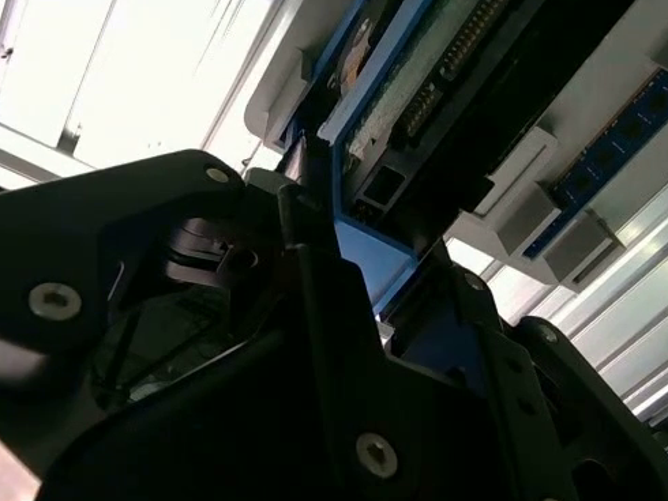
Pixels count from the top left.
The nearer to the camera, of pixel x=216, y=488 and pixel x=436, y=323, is pixel x=216, y=488.
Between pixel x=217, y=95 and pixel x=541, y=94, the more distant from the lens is pixel x=217, y=95.
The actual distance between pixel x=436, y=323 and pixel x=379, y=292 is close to 19 mm.
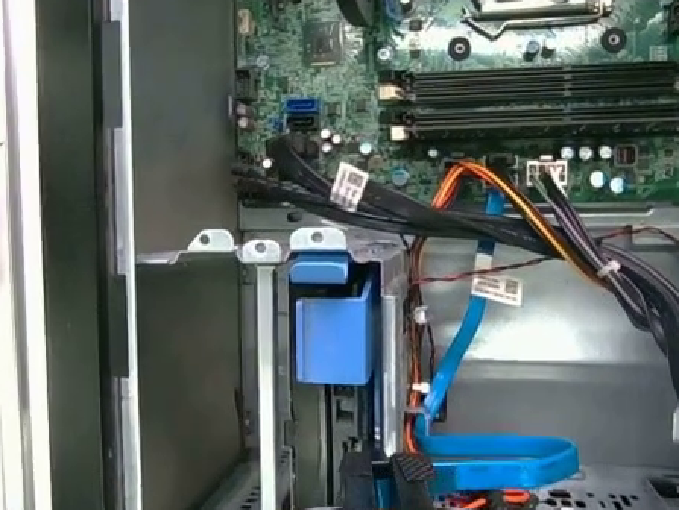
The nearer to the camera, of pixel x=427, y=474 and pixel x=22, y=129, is pixel x=427, y=474.
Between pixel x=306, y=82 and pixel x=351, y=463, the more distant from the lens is pixel x=306, y=82.
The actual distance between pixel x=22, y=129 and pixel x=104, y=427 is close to 273 mm.
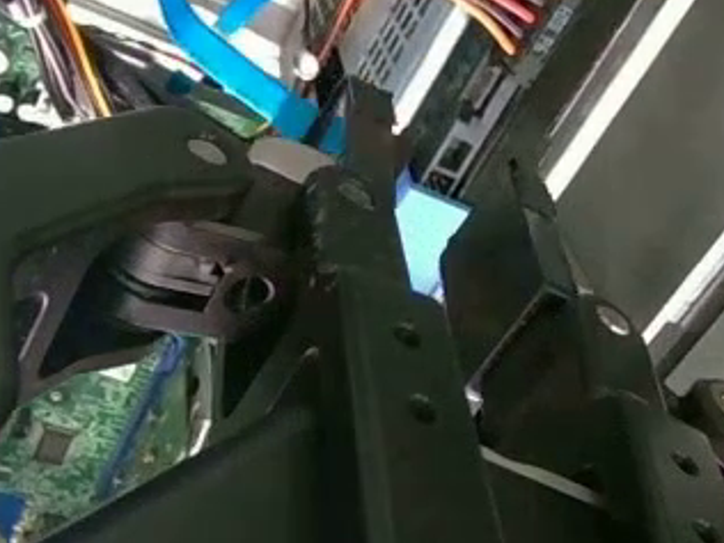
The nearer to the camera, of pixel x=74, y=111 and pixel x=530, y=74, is pixel x=530, y=74.
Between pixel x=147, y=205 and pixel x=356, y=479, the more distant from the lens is pixel x=147, y=205.
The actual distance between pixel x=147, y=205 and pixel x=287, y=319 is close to 26 mm.
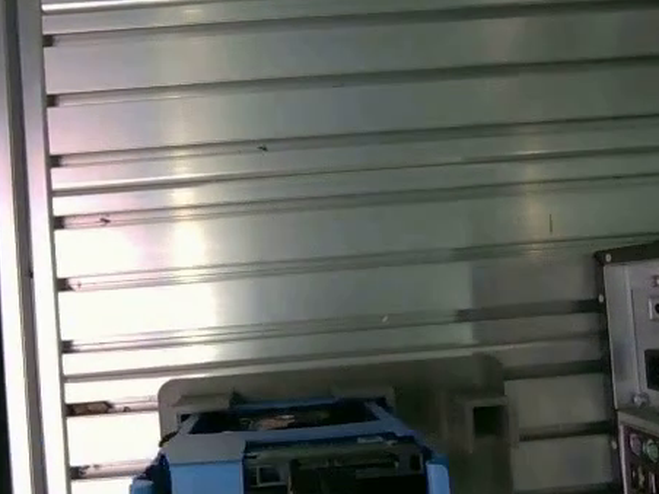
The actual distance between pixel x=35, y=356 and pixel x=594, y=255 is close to 369 mm.
